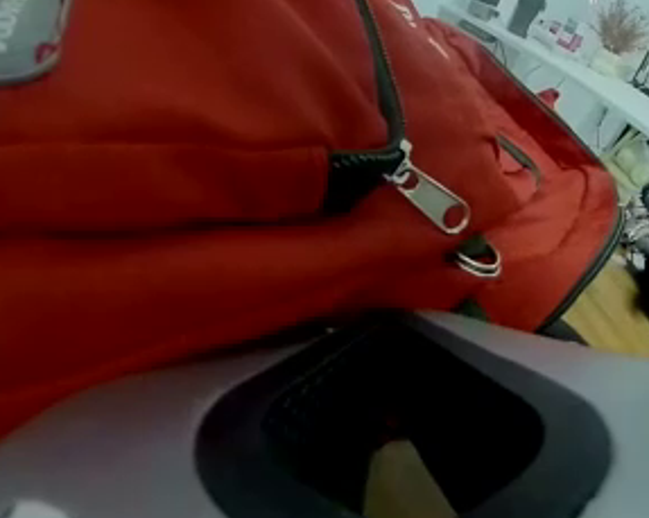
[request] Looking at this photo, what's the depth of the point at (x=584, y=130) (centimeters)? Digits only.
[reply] 155.0
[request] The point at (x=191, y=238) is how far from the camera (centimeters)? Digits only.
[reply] 7.1
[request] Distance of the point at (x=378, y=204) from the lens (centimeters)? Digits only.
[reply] 10.4
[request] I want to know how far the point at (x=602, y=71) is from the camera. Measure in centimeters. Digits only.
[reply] 75.2
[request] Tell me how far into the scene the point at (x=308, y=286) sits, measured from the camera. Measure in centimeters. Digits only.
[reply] 8.6
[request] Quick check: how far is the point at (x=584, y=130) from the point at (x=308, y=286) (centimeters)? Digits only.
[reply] 222.2
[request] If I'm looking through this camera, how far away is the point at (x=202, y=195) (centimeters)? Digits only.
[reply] 6.8
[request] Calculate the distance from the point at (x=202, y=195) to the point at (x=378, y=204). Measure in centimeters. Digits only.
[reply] 5.5
